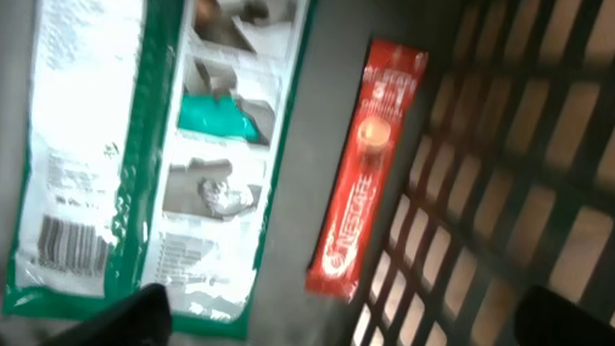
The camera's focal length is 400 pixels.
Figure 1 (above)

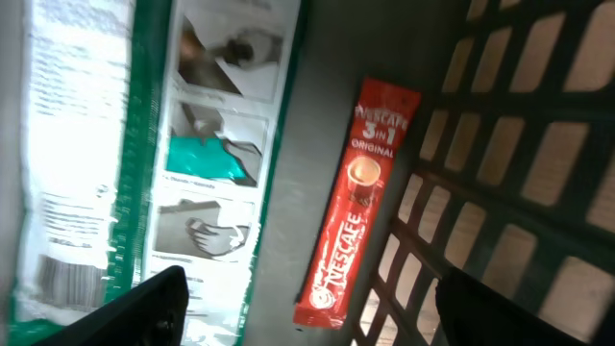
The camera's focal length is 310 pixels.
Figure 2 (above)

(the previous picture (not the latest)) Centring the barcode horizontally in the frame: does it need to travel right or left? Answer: right
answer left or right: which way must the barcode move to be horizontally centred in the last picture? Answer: right
